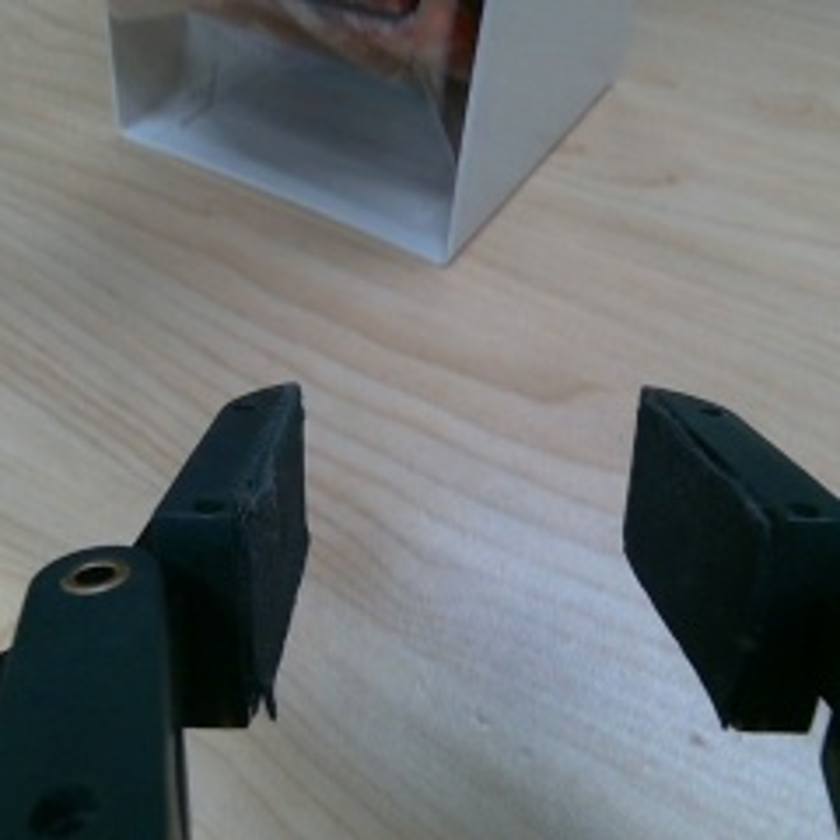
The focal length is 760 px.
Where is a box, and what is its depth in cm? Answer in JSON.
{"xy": [404, 145], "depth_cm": 26.0}
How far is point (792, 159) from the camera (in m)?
0.256
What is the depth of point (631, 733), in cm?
14.5
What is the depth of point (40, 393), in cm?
19.9
